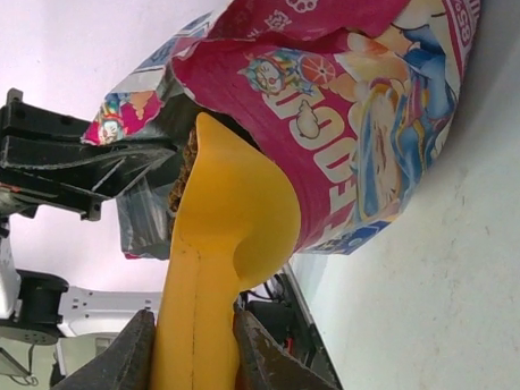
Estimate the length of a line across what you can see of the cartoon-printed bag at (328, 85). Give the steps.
Real size ≈ 20.1 cm
Endpoints: (198, 19), (442, 144)
Size in pixels = √((442 − 198)² + (144 − 19)²) = 274 px
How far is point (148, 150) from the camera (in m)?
0.349
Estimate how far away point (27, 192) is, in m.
0.372
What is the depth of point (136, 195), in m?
0.406
